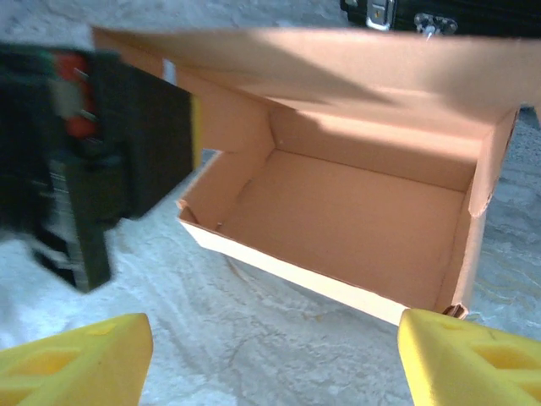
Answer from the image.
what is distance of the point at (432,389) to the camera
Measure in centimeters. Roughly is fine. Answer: 8 centimeters
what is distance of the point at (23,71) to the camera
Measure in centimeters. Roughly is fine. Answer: 9 centimeters
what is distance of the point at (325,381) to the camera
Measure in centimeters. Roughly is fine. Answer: 18 centimeters
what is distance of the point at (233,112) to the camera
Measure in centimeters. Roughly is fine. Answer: 20 centimeters
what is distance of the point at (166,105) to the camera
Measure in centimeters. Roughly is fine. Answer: 13 centimeters
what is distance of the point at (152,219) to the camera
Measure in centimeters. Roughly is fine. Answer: 26 centimeters
